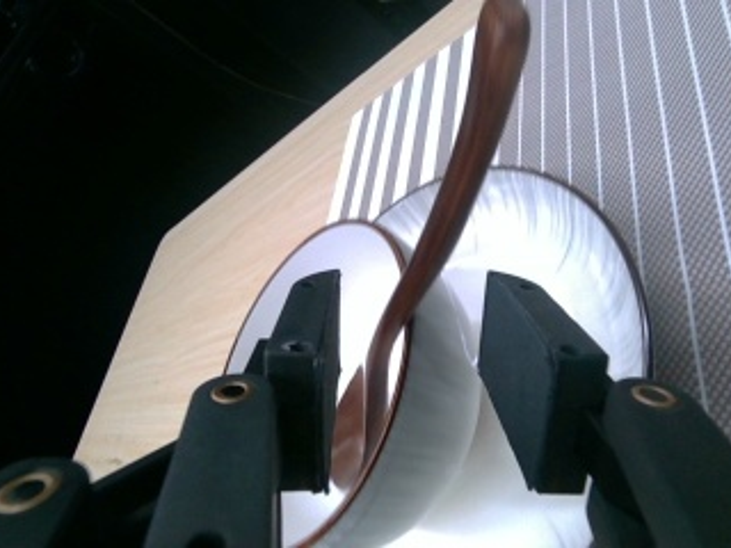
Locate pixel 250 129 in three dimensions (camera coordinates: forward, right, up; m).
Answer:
(1.585, -0.370, 0.464)

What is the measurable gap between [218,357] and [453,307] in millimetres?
306

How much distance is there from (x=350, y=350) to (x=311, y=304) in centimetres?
12.0

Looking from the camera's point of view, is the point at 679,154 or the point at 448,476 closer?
the point at 448,476

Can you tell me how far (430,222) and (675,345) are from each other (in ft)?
0.340

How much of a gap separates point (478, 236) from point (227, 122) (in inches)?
58.67

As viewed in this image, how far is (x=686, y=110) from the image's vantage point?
0.186 meters

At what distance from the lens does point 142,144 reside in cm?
137.3

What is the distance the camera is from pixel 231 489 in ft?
0.174

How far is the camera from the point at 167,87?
1.450 meters

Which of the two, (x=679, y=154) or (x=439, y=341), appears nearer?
(x=439, y=341)

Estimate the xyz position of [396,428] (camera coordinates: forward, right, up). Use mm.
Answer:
(127, 8, -40)

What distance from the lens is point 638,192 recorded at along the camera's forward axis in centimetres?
18.6

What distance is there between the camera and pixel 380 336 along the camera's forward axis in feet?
0.458

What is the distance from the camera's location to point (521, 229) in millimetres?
202

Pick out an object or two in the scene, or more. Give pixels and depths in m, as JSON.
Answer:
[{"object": "fork handle", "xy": [451, 192], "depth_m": 0.091}]

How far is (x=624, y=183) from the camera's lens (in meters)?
0.192

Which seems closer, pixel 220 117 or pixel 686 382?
pixel 686 382
